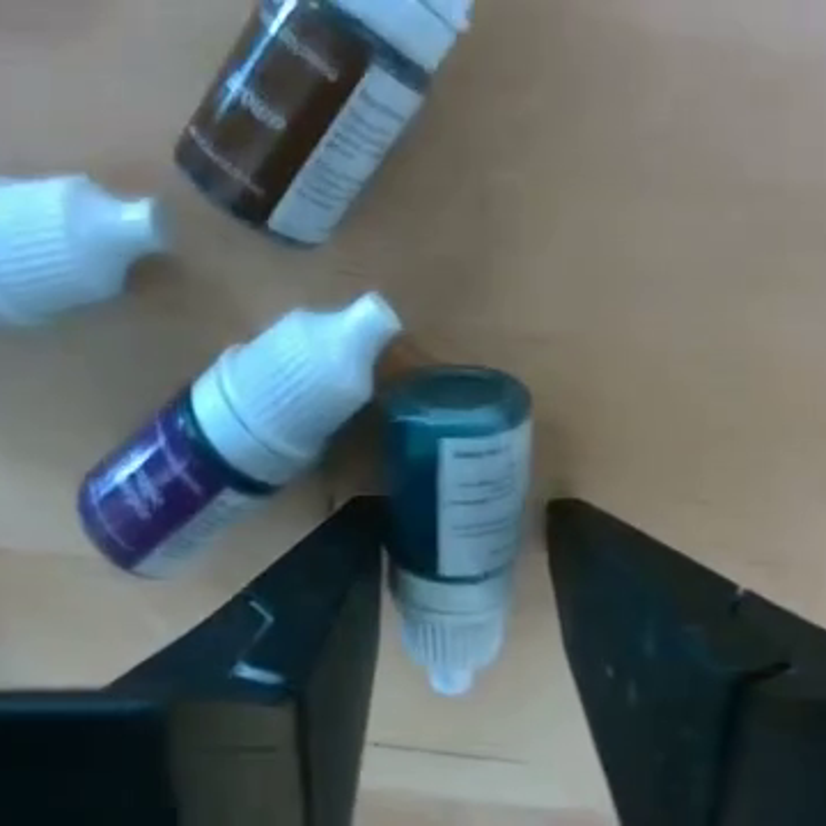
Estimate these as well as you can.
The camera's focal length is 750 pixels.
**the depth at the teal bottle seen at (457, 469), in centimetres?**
Somewhere near 8.8 cm.

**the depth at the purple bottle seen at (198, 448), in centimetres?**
Somewhere near 8.8 cm.

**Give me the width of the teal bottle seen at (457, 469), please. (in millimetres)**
Looks like 17 mm.

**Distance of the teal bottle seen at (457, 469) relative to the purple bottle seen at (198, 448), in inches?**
About 1.2 in apart.

